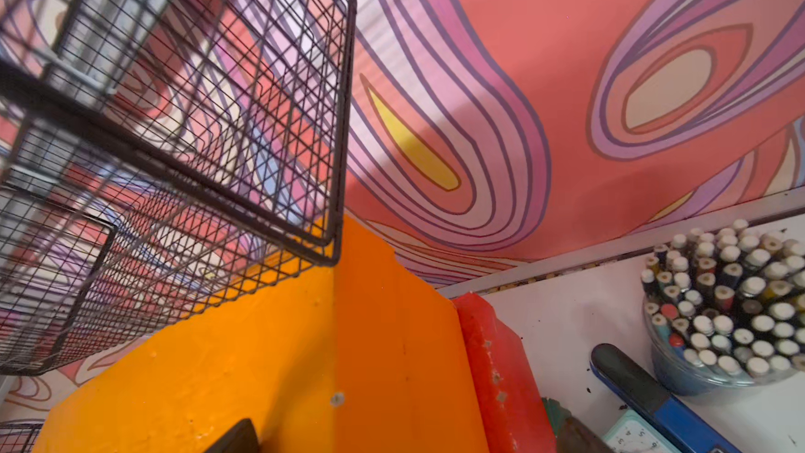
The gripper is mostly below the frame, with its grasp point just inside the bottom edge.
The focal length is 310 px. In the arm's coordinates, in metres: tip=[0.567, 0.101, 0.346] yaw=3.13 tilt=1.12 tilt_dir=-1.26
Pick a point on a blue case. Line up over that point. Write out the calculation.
Blue case: pixel (675, 423)
Spot straight below the gripper: (507, 449)
Offset right in the picture ≈ 0.088 m
Offset up in the picture ≈ 0.025 m
Picture right, in the arm's axes = (cos(yaw), sin(yaw)) = (cos(3.13), sin(3.13)) = (-1.000, 0.012)
Picture up, in the arm's axes = (-sin(yaw), cos(yaw)) = (-0.012, -1.000)
Move = offset right * picture right + offset up * picture up = 0.088 * (-1.000, 0.012) + 0.025 * (-0.012, -1.000) = (-0.088, -0.024) m
Target = tip + move = (0.567, 0.101) + (-0.088, -0.024) = (0.479, 0.077) m
Distance to move = sqrt((-0.088)^2 + (-0.024)^2) = 0.091 m
Already lined up (within 0.02 m)? 0.091 >= 0.02, so no
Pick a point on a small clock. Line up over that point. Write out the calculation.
Small clock: pixel (644, 450)
Spot straight below the gripper: (507, 449)
Offset right in the picture ≈ 0.060 m
Offset up in the picture ≈ 0.008 m
Picture right, in the arm's axes = (cos(yaw), sin(yaw)) = (cos(3.13), sin(3.13)) = (-1.000, 0.012)
Picture up, in the arm's axes = (-sin(yaw), cos(yaw)) = (-0.012, -1.000)
Move = offset right * picture right + offset up * picture up = 0.060 * (-1.000, 0.012) + 0.008 * (-0.012, -1.000) = (-0.060, -0.007) m
Target = tip + move = (0.567, 0.101) + (-0.060, -0.007) = (0.507, 0.094) m
Distance to move = sqrt((-0.060)^2 + (-0.007)^2) = 0.060 m
Already lined up (within 0.02 m)? 0.060 >= 0.02, so no
